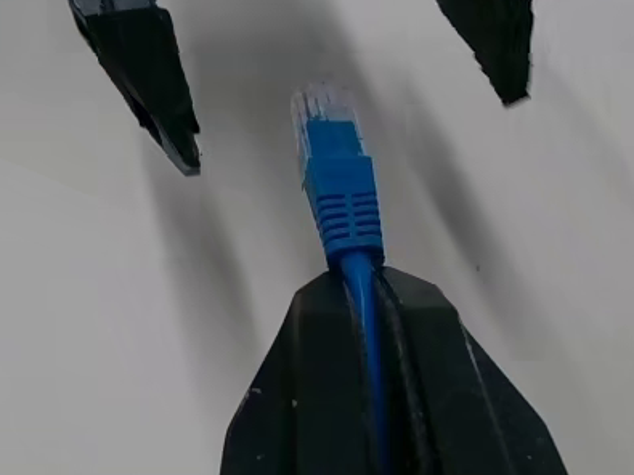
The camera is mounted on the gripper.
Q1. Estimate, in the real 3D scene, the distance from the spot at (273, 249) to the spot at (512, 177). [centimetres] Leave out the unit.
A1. 8.7

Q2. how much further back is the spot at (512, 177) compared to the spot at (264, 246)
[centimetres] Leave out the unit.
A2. 2.8

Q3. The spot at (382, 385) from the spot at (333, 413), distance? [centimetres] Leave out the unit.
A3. 1.4

